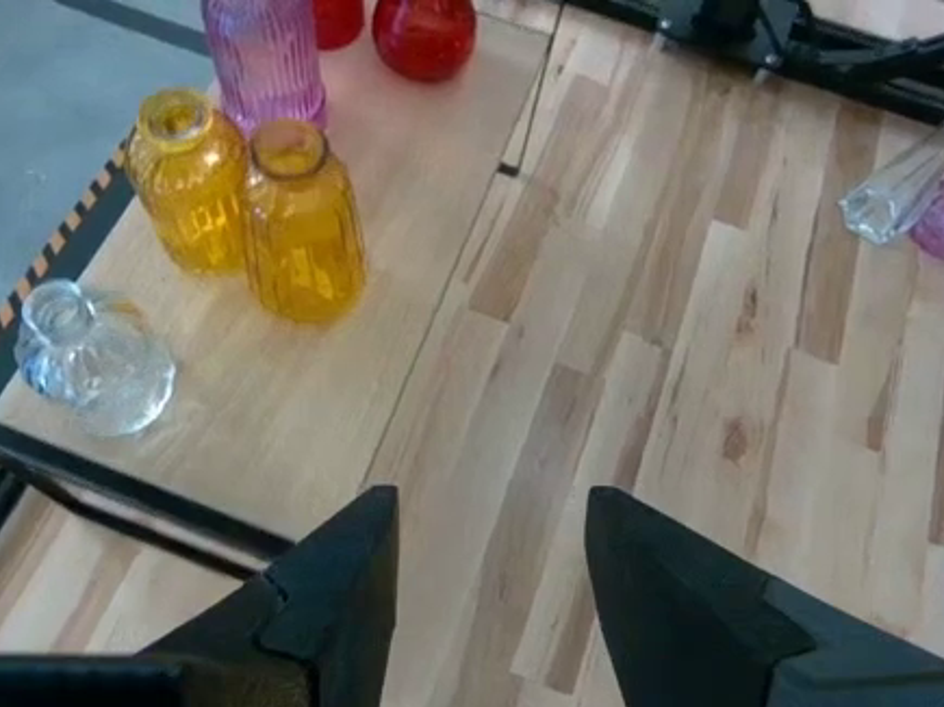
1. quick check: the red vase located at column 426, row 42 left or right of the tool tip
left
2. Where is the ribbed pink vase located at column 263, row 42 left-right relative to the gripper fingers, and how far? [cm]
left 10.5 cm
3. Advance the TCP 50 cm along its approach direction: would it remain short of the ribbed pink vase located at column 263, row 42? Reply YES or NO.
NO
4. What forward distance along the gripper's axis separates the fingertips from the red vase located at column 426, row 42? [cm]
40.1 cm
